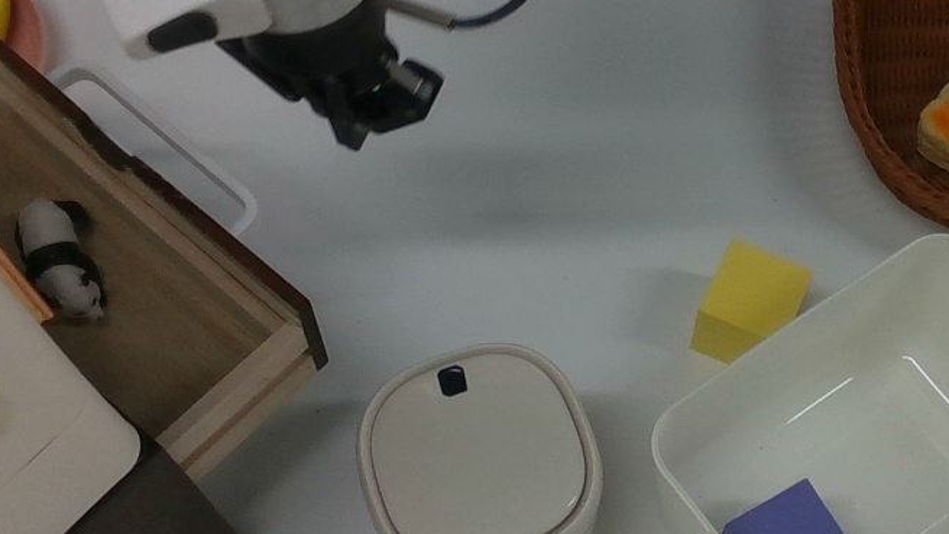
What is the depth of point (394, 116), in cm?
70.8
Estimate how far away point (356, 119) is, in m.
0.739
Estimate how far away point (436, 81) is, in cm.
69.6
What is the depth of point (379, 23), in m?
0.650
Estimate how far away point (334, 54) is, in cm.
63.4
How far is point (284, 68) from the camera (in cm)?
64.2
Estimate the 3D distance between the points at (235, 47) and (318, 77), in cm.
8.7
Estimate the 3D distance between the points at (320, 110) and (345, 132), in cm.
2.6
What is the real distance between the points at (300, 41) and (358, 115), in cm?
12.3
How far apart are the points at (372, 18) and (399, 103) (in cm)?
6.8
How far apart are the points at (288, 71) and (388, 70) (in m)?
0.058
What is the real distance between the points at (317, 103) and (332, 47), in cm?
11.2
